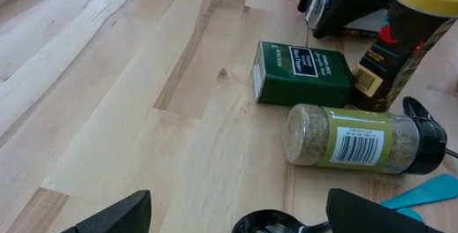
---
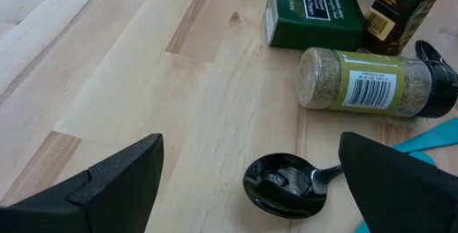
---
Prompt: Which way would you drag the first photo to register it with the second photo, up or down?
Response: up

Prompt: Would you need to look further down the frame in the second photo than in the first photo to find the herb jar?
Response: no

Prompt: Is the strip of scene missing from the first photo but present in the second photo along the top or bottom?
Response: bottom

